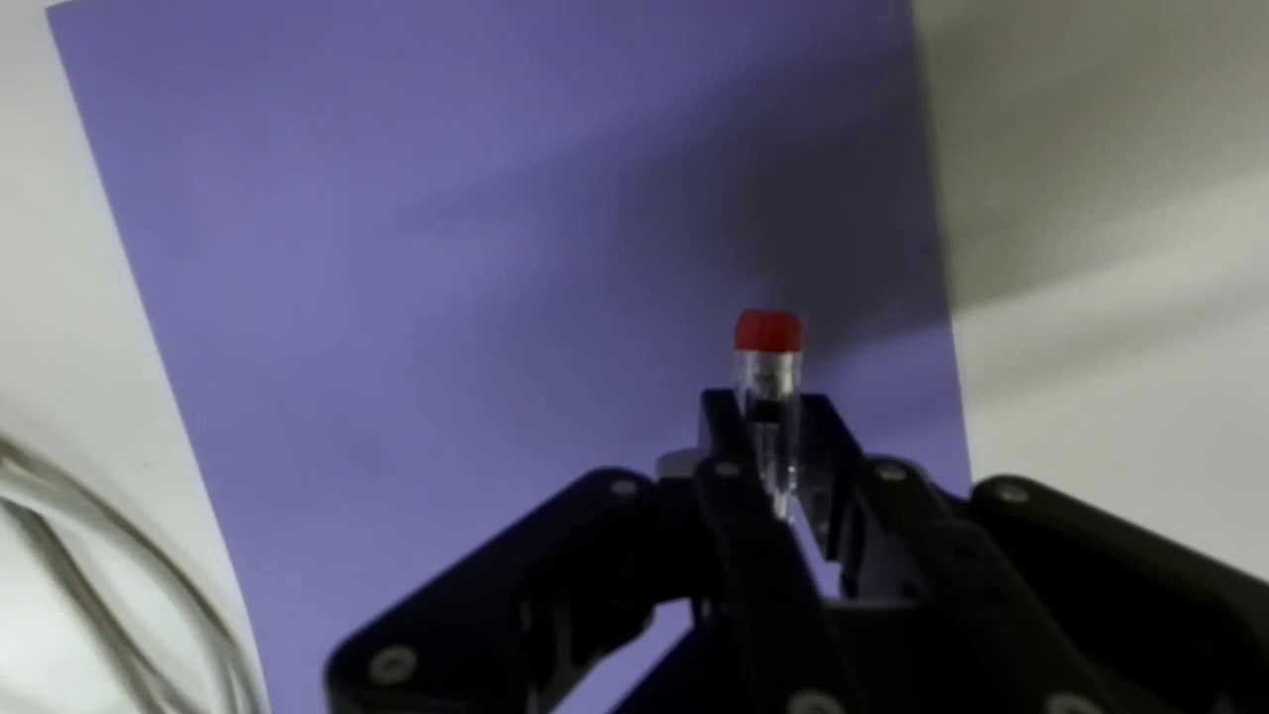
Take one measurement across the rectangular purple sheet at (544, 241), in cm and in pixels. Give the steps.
Physical size ≈ 26.3 cm
Edge pixels: (166, 366), (923, 117)
Size in pixels = √((923 - 166)² + (366 - 117)²) = 797 px
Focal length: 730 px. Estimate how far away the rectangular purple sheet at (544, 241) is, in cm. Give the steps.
Depth = focal length · physical size / size in pixels = 730 · 26.3 / 797 = 24.1 cm
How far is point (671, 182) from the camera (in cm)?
23.0
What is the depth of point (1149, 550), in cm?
10.6
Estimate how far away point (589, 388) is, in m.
0.246
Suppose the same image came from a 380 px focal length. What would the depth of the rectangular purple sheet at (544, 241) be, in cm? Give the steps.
Depth = focal length · physical size / size in pixels = 380 · 26.3 / 797 = 12.5 cm
